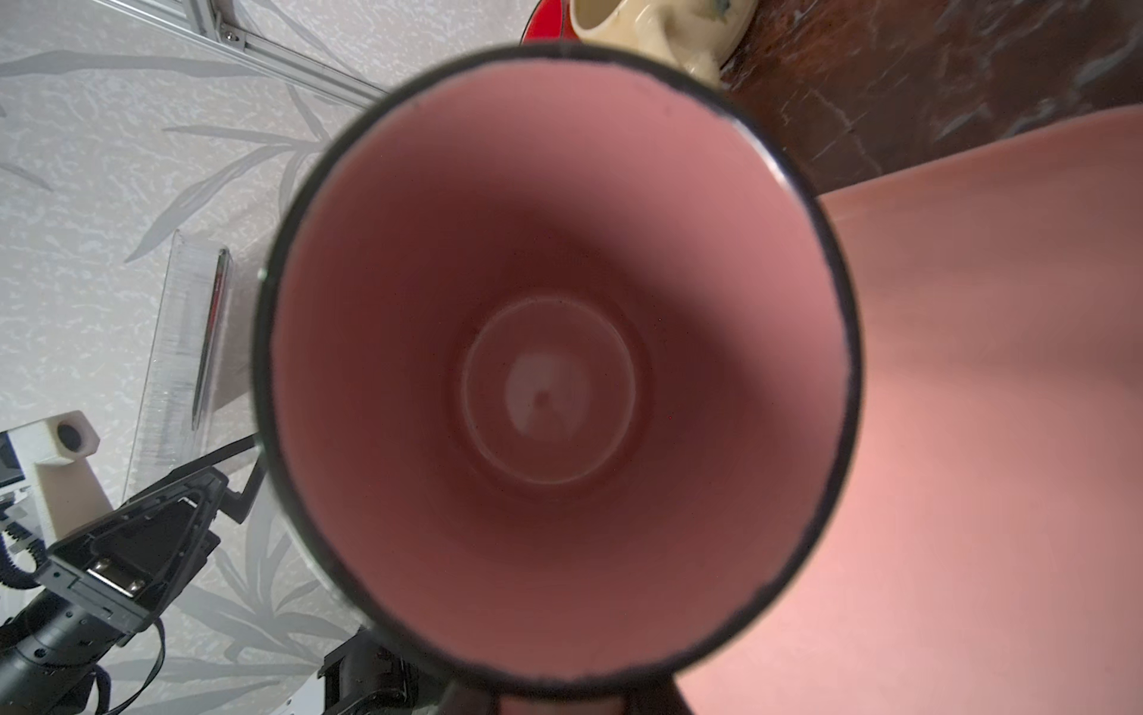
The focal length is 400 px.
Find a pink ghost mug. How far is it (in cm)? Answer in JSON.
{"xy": [585, 559], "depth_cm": 9.0}
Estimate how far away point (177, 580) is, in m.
0.251
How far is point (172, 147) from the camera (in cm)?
59.2
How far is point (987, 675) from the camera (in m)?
0.136
